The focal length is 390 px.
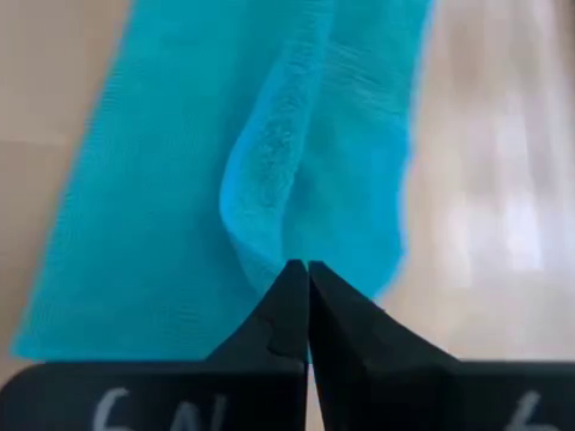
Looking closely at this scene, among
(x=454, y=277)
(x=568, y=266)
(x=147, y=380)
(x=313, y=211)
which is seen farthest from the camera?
(x=568, y=266)

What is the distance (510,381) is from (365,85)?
0.749 ft

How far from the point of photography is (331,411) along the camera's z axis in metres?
0.081

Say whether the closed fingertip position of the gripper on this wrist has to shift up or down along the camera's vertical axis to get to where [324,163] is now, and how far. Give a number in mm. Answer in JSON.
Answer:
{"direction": "up", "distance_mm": 48}

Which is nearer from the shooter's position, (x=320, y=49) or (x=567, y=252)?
(x=320, y=49)

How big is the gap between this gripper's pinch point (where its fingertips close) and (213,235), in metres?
0.078

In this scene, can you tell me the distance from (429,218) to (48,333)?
0.725 ft

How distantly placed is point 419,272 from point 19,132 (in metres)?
0.222

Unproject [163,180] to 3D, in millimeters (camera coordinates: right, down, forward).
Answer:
(-54, -15, 167)

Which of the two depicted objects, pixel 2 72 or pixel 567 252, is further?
pixel 567 252

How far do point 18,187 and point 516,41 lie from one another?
0.402 metres

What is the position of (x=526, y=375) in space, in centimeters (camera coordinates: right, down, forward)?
(2.1, 1.4, 3.4)

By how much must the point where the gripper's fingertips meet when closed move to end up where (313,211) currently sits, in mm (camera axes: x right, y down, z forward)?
(6, -21, 97)

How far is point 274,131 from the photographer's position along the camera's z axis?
0.646ft

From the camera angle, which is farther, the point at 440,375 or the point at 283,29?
the point at 283,29

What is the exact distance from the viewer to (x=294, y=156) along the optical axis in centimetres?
20.1

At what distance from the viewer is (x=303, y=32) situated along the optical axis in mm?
217

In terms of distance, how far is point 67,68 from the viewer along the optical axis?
15.1 cm

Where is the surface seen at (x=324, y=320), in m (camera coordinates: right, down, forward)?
(0.008, 0.022, 0.082)

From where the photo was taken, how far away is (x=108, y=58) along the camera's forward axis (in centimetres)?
16.0

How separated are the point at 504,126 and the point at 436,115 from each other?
0.089m

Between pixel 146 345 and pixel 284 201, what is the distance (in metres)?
0.091

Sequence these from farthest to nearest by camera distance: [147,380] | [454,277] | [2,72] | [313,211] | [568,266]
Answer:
[568,266] > [454,277] > [313,211] > [2,72] > [147,380]

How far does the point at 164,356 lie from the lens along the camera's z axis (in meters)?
0.157

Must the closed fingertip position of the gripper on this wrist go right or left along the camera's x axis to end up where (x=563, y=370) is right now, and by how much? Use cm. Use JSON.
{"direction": "right", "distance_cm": 1.7}

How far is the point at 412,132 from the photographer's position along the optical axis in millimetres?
258

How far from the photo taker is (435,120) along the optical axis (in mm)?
273
